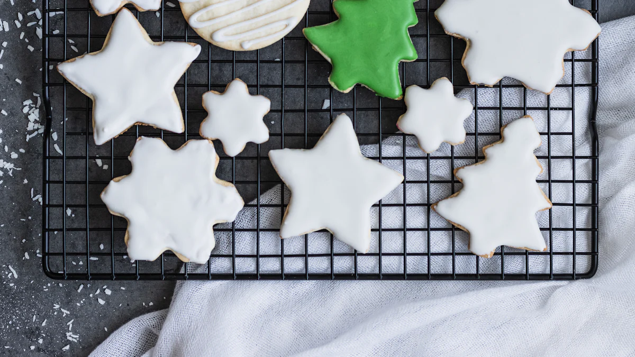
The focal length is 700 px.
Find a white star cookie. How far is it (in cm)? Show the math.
Location: (130, 79)
Endpoints: (88, 95), (199, 51)
Span in the image = √((199 − 88)² + (95 − 51)²) = 119 px
Actual span ≈ 6.8 cm
Depth = focal length × actual span ÷ span in the image = 700 × 6.8 ÷ 119 = 40.0 cm
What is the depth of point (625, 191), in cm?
41.3
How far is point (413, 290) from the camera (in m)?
0.422
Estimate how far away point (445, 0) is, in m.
0.405
